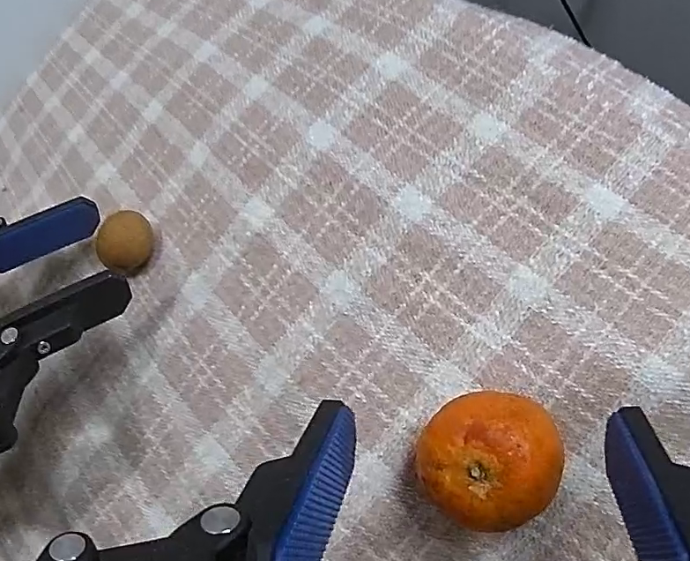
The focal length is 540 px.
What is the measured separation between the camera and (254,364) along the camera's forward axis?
0.188 meters

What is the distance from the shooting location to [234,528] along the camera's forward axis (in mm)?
79

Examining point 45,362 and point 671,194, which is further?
point 45,362

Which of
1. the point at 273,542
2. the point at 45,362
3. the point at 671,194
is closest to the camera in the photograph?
the point at 273,542

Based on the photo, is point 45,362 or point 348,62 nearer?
point 348,62

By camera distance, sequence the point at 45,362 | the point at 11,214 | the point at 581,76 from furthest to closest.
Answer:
the point at 11,214 → the point at 45,362 → the point at 581,76

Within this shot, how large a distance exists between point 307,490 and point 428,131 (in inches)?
5.42

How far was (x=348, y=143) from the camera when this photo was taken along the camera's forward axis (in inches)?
7.80

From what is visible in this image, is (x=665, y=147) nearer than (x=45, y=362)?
Yes

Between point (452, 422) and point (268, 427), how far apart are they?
0.244 ft

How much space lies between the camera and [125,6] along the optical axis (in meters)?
0.299

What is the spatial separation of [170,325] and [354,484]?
0.314 feet

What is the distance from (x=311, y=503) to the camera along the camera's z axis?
0.090 metres

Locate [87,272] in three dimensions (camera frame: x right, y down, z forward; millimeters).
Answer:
(-123, -4, 235)

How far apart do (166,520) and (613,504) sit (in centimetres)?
15.8

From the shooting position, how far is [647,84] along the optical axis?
0.169m

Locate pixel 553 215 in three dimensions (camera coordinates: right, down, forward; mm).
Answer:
(66, -21, 162)

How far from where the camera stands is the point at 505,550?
0.140 meters

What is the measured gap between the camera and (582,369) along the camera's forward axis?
0.146 meters

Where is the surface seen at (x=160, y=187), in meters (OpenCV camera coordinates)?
(-0.084, -0.040, 0.231)

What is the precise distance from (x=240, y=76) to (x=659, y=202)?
183 millimetres

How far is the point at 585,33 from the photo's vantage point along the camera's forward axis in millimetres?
370

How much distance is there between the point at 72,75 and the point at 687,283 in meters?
0.346
